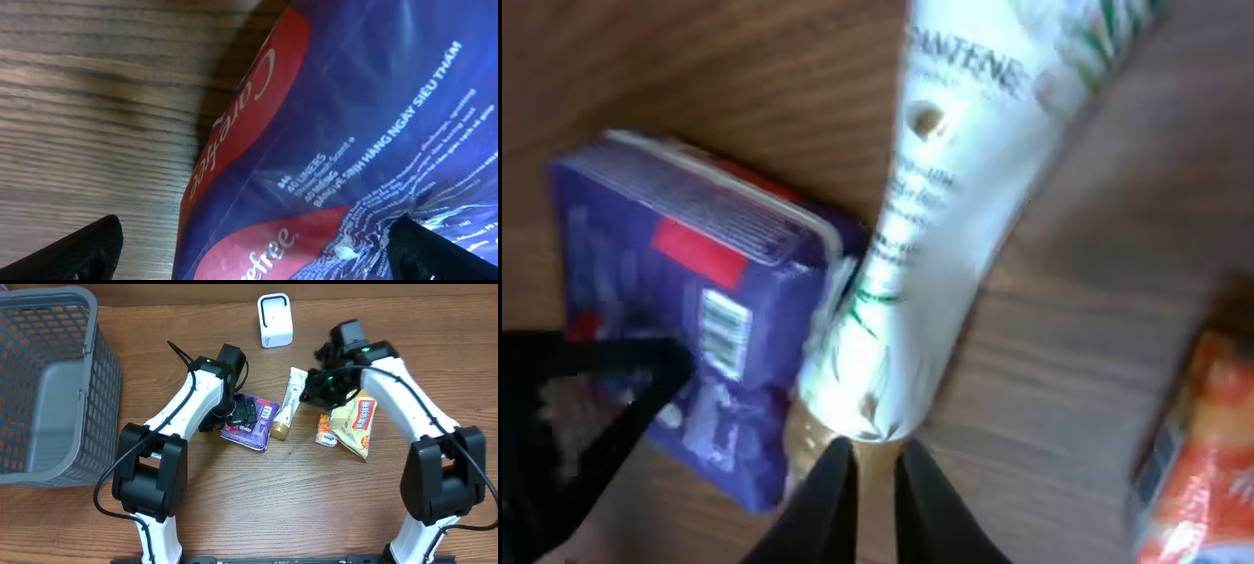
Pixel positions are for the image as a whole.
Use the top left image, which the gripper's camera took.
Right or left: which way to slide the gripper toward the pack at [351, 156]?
right
